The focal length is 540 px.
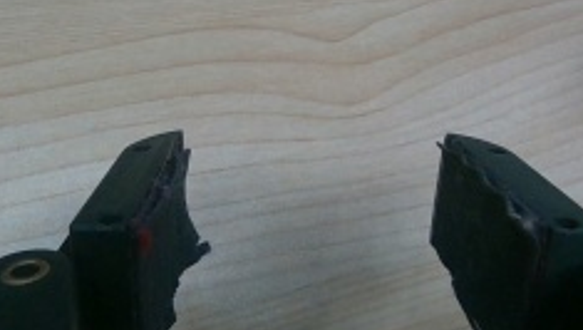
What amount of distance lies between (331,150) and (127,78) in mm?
62

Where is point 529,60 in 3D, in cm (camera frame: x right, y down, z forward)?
(7.4, -3.3, 17.2)

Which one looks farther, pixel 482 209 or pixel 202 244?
pixel 202 244

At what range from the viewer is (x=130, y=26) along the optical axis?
0.16 metres

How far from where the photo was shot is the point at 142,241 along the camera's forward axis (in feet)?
0.23

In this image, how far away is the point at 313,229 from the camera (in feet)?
0.44

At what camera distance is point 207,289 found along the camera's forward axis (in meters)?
0.12

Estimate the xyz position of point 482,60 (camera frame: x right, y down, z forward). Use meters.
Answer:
(0.059, -0.032, 0.170)

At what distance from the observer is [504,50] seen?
6.83 inches

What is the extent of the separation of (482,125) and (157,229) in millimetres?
109

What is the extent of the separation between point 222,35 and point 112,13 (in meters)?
0.04

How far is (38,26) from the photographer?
0.523ft

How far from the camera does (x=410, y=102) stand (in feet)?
0.52

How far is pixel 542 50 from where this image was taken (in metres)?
0.17

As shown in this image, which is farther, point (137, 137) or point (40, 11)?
point (40, 11)

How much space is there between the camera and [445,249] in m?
0.10

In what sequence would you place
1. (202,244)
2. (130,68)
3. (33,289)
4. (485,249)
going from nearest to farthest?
(33,289) → (485,249) → (202,244) → (130,68)

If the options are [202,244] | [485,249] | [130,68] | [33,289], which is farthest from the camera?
[130,68]

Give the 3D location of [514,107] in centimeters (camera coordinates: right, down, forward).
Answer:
(6.5, -1.7, 16.1)

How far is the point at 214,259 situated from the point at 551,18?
14.0 centimetres

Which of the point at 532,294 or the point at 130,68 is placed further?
the point at 130,68

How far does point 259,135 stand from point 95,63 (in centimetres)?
5.3
